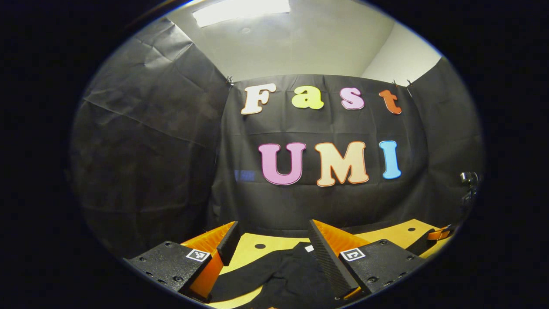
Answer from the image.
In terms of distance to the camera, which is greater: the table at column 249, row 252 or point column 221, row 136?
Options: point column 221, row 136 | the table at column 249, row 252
point column 221, row 136
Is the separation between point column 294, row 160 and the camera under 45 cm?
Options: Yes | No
No
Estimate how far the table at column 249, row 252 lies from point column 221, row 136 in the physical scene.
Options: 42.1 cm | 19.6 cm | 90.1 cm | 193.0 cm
90.1 cm
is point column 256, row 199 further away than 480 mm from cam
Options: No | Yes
Yes
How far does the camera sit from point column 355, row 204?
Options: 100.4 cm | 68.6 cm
68.6 cm
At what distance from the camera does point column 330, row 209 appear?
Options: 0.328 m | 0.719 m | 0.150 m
0.719 m
